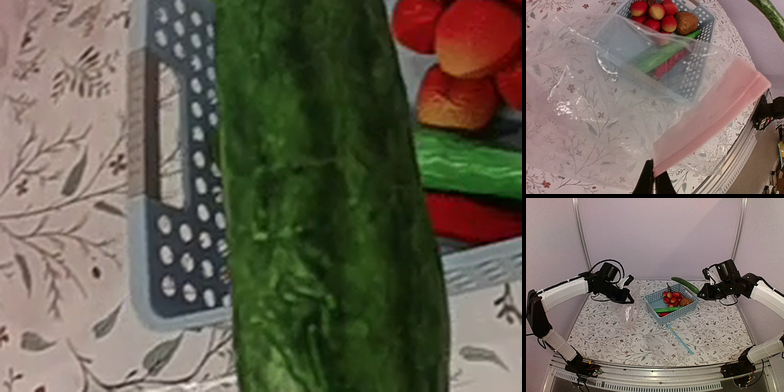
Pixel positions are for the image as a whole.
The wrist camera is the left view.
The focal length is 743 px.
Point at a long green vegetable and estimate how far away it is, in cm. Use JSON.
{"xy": [323, 232], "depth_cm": 8.5}
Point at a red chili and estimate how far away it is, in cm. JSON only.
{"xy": [497, 216], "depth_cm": 32.6}
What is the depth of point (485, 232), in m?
0.326
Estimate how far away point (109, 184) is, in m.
0.445
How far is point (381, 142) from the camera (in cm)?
9.2
